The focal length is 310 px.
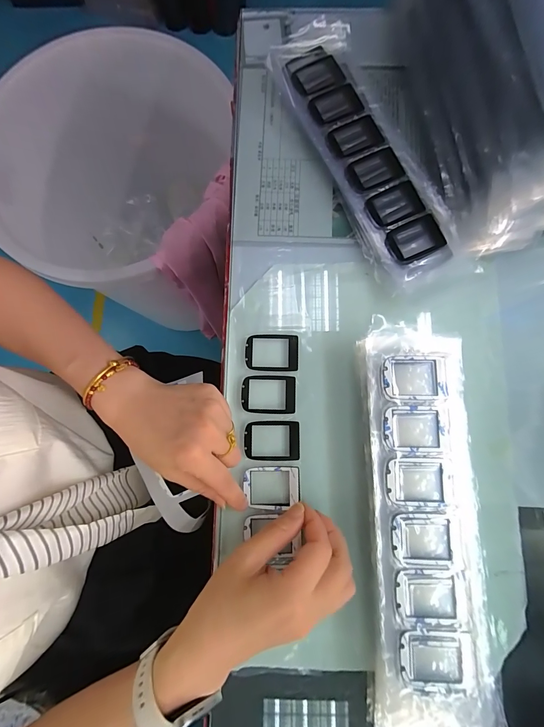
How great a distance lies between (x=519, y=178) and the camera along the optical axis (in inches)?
9.63

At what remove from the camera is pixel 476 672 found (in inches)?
8.75

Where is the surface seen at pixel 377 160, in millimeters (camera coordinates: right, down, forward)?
(109, -206, 323)

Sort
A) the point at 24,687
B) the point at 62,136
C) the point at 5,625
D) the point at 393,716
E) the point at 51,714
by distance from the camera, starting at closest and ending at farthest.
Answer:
the point at 5,625
the point at 393,716
the point at 51,714
the point at 24,687
the point at 62,136

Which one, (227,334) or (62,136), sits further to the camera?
(62,136)

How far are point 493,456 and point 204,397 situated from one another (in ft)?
0.903

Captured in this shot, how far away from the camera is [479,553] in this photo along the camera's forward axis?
9.43 inches

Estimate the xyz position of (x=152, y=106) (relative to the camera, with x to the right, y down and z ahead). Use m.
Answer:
(-0.269, -0.581, 0.718)

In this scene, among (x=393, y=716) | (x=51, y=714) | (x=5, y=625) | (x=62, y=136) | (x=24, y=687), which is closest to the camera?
(x=5, y=625)

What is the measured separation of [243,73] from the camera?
1.200ft

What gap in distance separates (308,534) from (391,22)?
559mm

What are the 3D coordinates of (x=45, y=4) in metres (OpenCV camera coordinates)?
(-0.948, -1.502, 1.330)

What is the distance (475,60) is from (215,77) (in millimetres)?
554

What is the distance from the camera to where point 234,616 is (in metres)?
0.200

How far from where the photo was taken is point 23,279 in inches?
12.12

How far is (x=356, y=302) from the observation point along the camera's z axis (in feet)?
1.051

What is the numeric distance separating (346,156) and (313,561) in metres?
0.369

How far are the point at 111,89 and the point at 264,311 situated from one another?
73.7 centimetres

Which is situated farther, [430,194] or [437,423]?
[430,194]

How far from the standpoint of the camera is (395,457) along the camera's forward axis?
248mm

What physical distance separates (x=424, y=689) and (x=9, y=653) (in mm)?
276

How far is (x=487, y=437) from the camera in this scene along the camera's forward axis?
0.984ft
